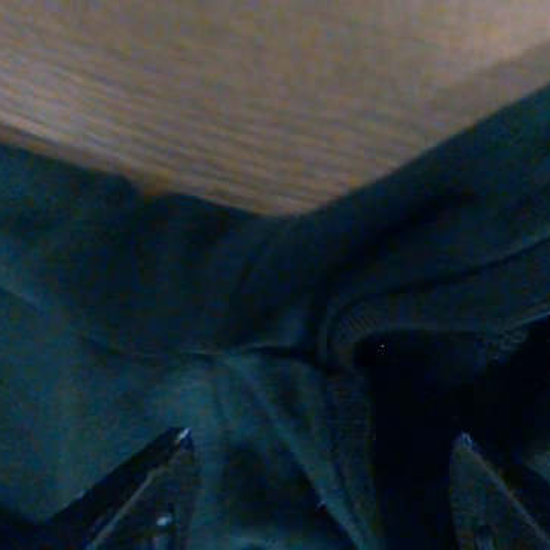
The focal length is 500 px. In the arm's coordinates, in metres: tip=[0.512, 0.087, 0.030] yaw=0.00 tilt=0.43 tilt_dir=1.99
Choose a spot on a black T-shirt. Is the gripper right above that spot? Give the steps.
Black T-shirt: pixel (342, 306)
Spot straight below the gripper: (348, 400)
Gap right in the picture ≈ 0.000 m
Gap up in the picture ≈ 0.026 m
Picture right, in the arm's axes = (cos(yaw), sin(yaw)) = (cos(0.00), sin(0.00)) = (1.000, 0.000)
Picture up, in the arm's axes = (-sin(yaw), cos(yaw)) = (0.000, 1.000)
Move = gap right × picture right + gap up × picture up = 0.000 × (1.000, 0.000) + 0.026 × (0.000, 1.000) = (0.000, 0.026) m
New position = tip + move = (0.512, 0.087) + (0.000, 0.026) = (0.512, 0.113) m
Distance to move = √(0.000² + 0.026²) = 0.026 m
Lined up (within 0.02 m)? 0.026 ≥ 0.02, so no
